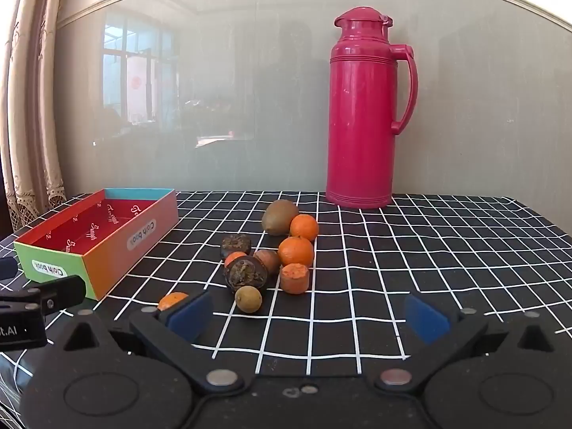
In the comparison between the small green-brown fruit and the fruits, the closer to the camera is the small green-brown fruit.
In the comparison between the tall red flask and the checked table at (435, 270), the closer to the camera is the checked table.
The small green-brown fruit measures 25 millimeters across.
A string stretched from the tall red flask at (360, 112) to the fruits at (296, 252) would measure 297 millimeters.
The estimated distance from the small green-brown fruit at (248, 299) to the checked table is 225 millimeters.
